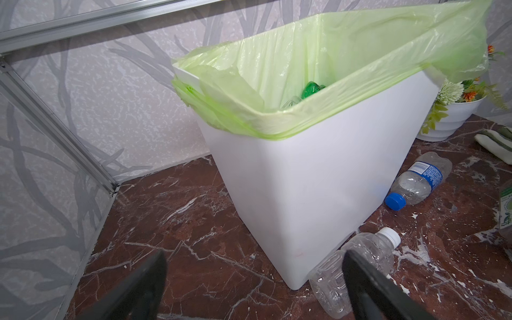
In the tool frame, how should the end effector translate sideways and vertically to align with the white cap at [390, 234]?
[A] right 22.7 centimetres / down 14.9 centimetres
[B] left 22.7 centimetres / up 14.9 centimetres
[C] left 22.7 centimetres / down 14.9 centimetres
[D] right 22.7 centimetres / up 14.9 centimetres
A
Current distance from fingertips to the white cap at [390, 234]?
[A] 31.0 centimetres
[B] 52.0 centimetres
A
